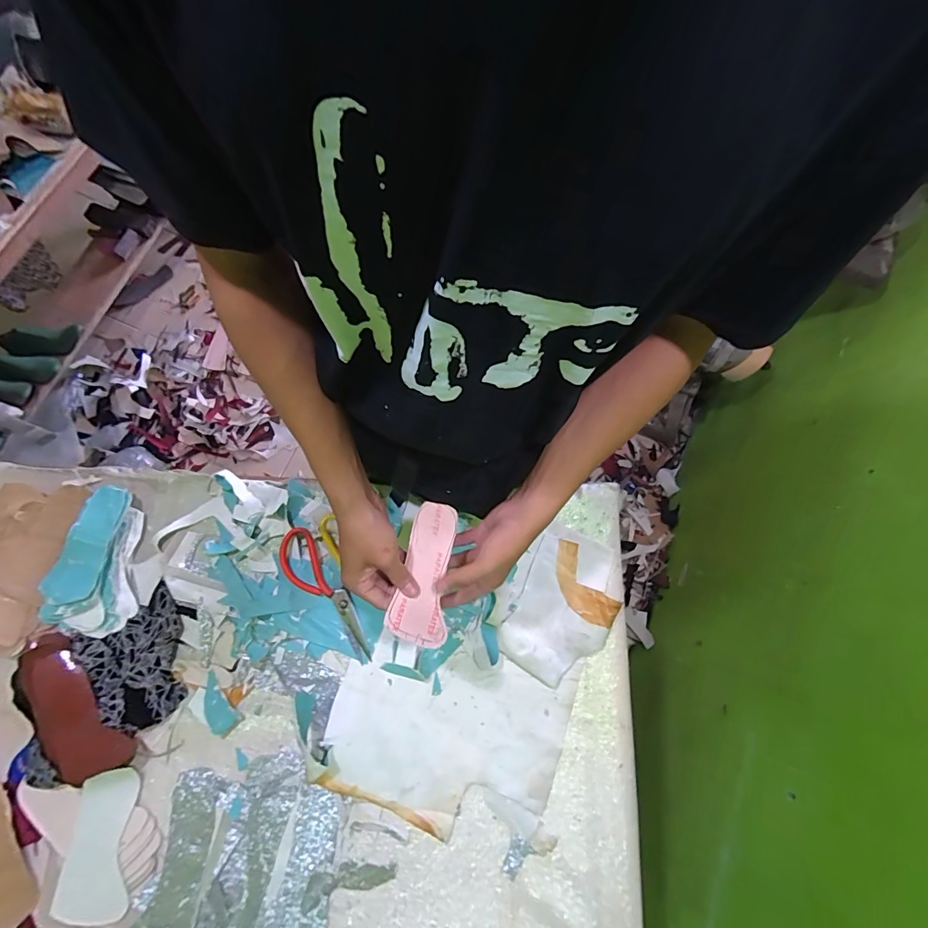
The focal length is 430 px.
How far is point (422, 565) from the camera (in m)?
0.464
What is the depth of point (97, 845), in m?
0.510
